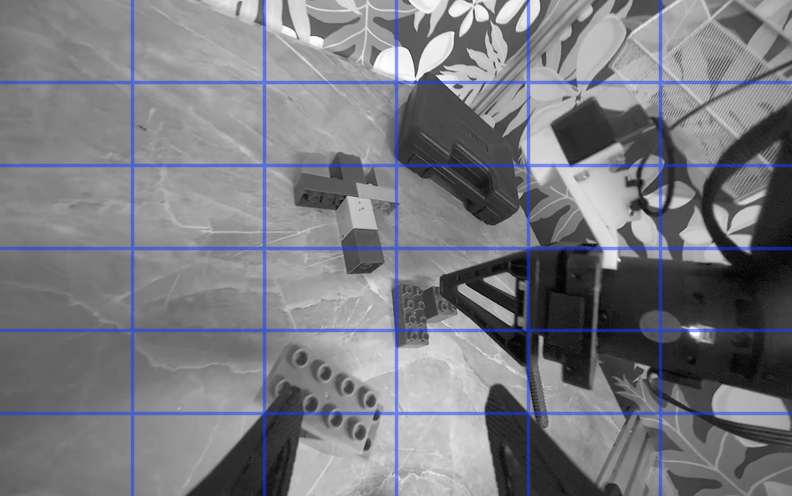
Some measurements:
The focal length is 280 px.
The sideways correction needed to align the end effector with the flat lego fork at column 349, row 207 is 49 millimetres to the left.
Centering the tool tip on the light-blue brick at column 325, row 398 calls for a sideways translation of 38 millimetres to the left.
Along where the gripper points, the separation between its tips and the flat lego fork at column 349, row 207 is 231 millimetres.
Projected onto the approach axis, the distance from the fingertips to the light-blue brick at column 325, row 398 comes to 39 millimetres.
